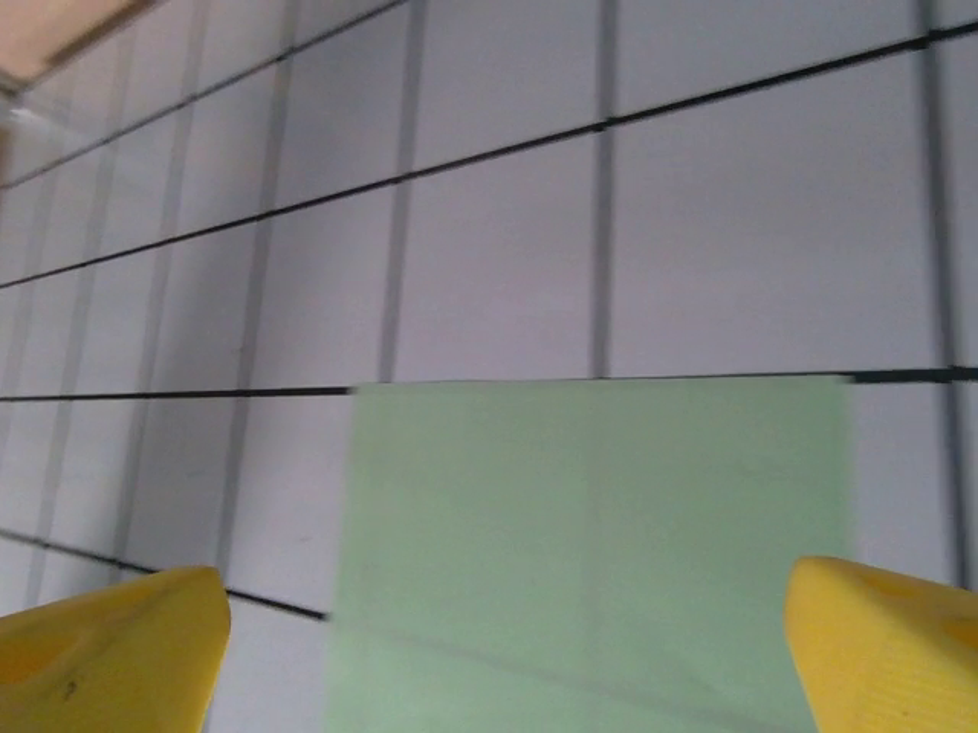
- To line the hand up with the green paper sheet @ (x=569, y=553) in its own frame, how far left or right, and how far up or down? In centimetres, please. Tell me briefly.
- Shift 2.5 cm right and 7.6 cm down.
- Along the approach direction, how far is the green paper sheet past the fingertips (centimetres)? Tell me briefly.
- About 9.0 cm along the axis.
